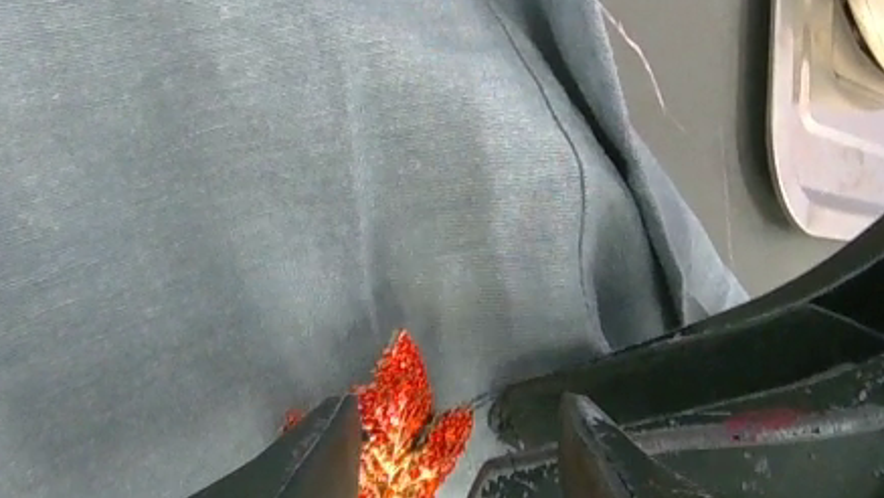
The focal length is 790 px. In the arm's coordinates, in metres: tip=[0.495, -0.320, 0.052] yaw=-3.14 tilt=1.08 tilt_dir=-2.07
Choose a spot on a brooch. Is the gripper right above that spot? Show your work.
Brooch: at (405, 444)
Spot straight below the gripper: (390, 406)
Error right in the image ≈ 0.006 m
Error up in the image ≈ -0.008 m
Image right, in the arm's axes = (cos(yaw), sin(yaw)) = (cos(-3.14), sin(-3.14)) = (-1.000, -0.002)
Image up, in the arm's axes = (-sin(yaw), cos(yaw)) = (0.002, -1.000)
Move = error right * image right + error up * image up = 0.006 * (-1.000, -0.002) + (-0.008) * (0.002, -1.000) = (-0.006, 0.008) m
Target = tip + move = (0.495, -0.320) + (-0.006, 0.008) = (0.489, -0.312) m
Distance to move = sqrt((-0.006)^2 + 0.008^2) = 0.010 m
Lined up (within 0.02 m)? 0.010 < 0.02, so yes
